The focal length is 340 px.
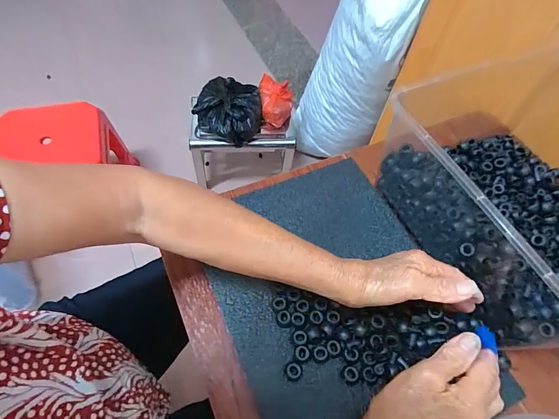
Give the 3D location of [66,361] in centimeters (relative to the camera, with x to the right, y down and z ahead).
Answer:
(-17.8, 12.7, 27.9)

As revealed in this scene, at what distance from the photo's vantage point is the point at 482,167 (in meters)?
0.492

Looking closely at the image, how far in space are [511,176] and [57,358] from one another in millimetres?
568

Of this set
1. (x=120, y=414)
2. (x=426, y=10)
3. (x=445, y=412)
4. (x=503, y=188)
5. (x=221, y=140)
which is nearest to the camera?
(x=445, y=412)

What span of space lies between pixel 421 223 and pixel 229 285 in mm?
239

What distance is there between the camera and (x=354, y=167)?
49.3 cm

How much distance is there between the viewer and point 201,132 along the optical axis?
0.996 m

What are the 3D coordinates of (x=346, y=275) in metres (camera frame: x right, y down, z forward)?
(0.060, 0.060, 0.309)

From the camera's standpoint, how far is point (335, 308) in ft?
1.199

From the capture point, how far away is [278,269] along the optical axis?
31.2 centimetres

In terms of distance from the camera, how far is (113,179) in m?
0.282

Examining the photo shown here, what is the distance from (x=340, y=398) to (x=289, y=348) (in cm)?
6.7

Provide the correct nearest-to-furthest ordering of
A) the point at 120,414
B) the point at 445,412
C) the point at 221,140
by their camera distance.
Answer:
the point at 445,412 → the point at 120,414 → the point at 221,140

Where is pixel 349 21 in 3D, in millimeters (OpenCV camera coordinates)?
(150, -404, 762)

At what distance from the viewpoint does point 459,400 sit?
26.6 cm

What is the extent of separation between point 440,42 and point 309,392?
0.647 m

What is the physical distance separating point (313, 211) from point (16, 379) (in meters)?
0.336

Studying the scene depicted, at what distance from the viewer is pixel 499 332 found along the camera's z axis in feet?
1.181

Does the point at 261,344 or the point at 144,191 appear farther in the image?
the point at 261,344

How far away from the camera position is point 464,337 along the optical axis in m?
0.297

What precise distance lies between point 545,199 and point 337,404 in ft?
1.225

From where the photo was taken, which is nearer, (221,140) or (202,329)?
(202,329)

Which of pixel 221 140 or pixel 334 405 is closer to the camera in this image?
pixel 334 405
